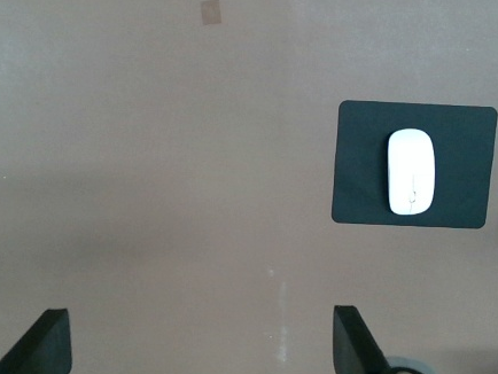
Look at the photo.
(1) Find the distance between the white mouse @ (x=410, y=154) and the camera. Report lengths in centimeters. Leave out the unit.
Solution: 55.9
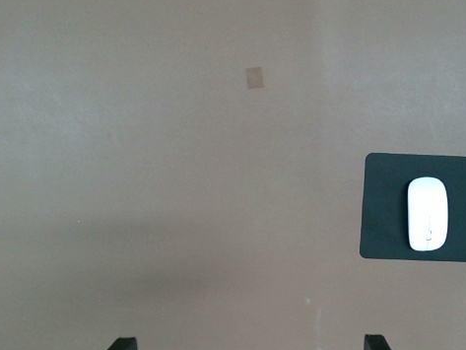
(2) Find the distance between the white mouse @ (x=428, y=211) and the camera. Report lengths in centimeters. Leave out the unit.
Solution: 55.9
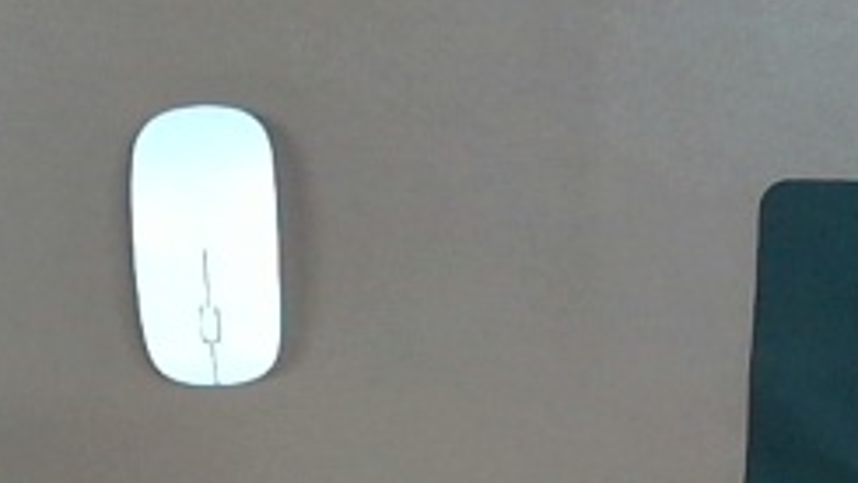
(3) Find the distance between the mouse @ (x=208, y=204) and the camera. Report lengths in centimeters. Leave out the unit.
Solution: 54.5
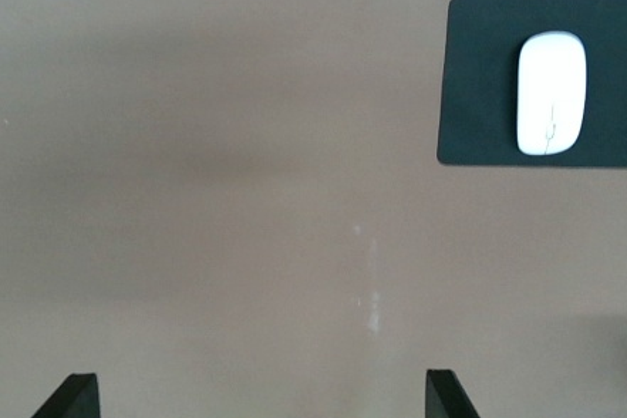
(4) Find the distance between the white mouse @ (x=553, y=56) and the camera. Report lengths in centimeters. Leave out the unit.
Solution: 47.8
